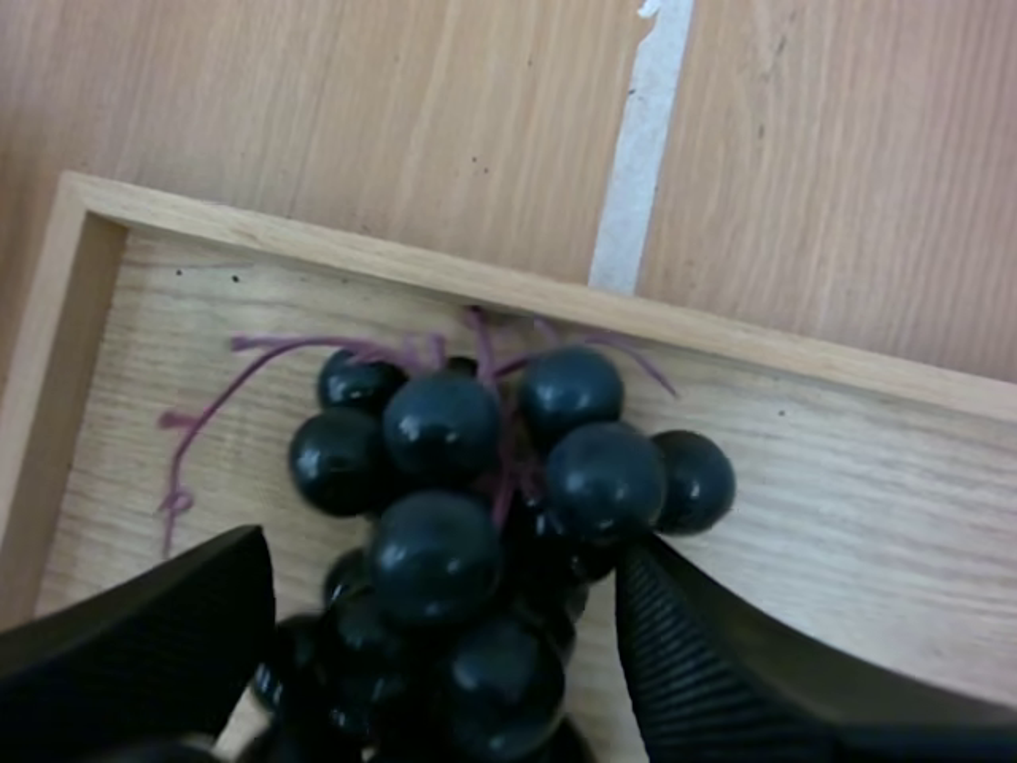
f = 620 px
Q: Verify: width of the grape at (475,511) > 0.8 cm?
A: Yes
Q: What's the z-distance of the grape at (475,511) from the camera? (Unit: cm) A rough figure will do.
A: 9
